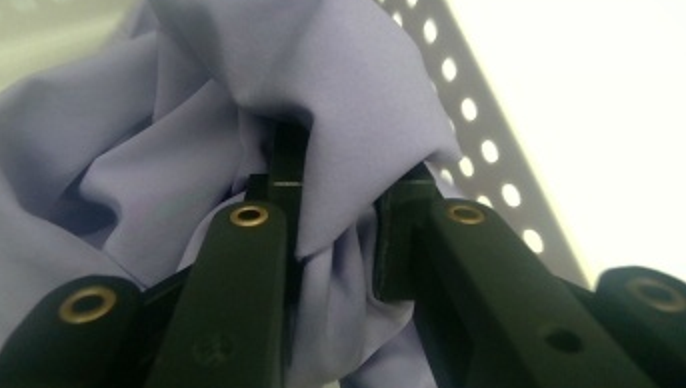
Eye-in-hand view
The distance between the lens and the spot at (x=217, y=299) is 0.060 meters.
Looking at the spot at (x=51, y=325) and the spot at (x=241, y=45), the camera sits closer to the spot at (x=51, y=325).
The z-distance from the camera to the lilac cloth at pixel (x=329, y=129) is 0.088 meters.
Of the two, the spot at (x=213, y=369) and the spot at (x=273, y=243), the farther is the spot at (x=273, y=243).
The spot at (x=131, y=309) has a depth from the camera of 0.060 meters.
